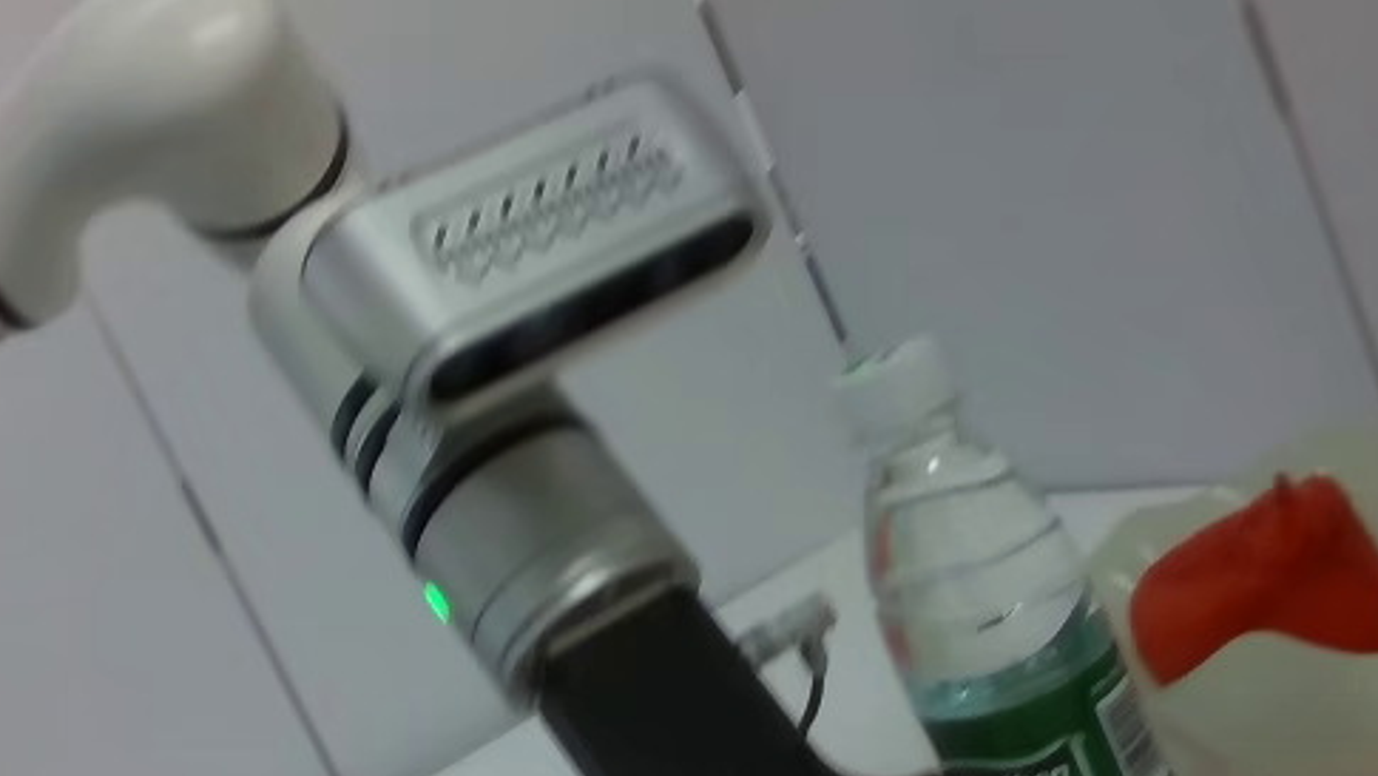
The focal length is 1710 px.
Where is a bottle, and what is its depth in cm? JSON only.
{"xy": [998, 640], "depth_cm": 46.2}
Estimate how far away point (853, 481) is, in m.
1.130
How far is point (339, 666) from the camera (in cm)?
100.2
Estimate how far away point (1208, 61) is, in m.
0.737
